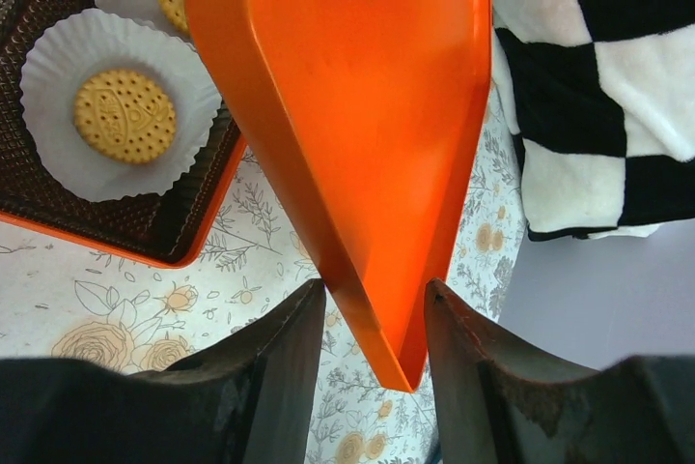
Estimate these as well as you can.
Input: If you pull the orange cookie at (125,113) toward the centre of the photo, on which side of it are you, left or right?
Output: right
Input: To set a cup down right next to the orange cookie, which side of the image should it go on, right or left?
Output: left
